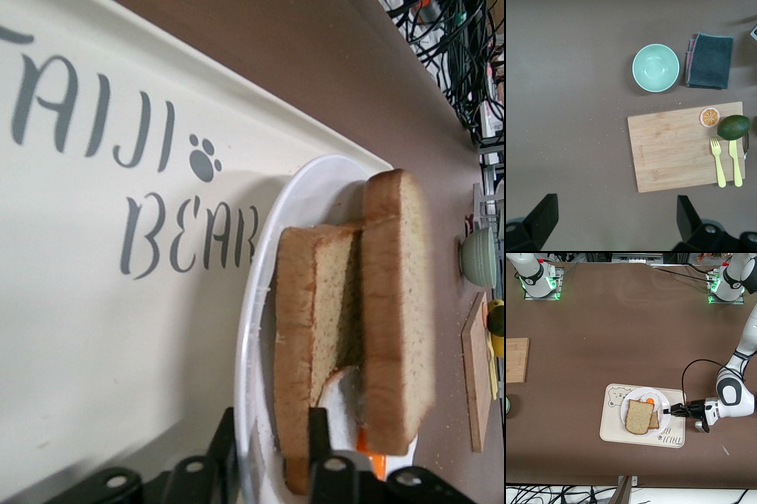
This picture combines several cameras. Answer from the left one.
- how far to strafe and how far to raise or lower to aim at the cream bear-print tray at [56, 333]
Reply in plain English.
- 5.9 centimeters left and 4.8 centimeters up to line up with the cream bear-print tray at [56, 333].
- Does the darker slice at [310, 333] lie left or right of the jaws? Tell me briefly.
- Right for the darker slice at [310, 333].
- How much do I need to move up or down, in my own frame, to center the gripper on the darker slice at [310, 333]? Tell me briefly.
- Estimate: 3.4 centimeters up.
- How far ahead, along the approach direction, is the darker slice at [310, 333] from the gripper fingers? Tell me briefly.
- Roughly 2.0 centimeters.
